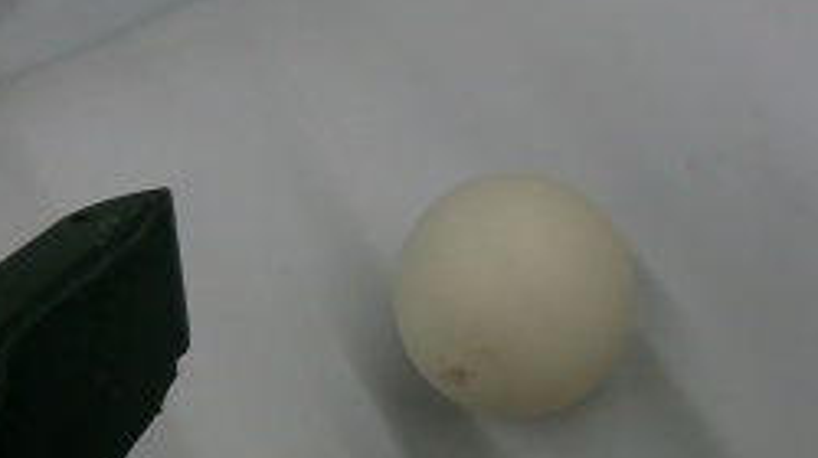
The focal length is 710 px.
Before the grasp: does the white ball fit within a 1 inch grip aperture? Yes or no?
No.
